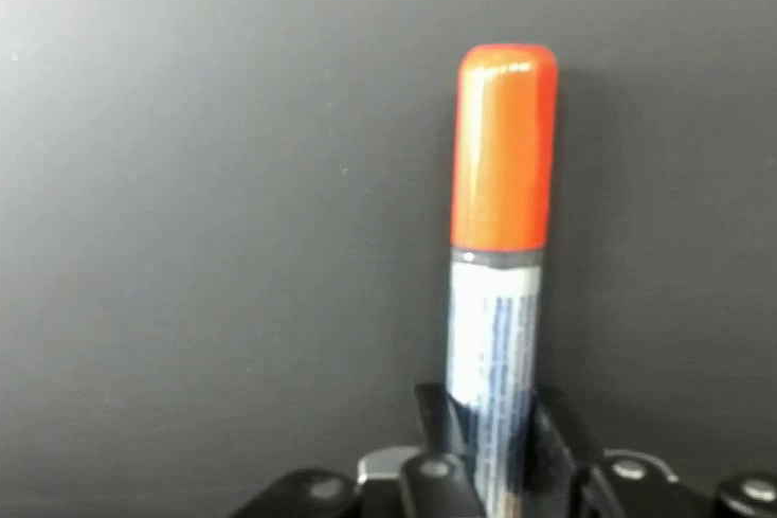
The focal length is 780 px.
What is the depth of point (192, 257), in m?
0.18
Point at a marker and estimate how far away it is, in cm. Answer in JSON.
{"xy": [505, 82], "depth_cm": 14.1}
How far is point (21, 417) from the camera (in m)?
0.20
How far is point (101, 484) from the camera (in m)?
0.21
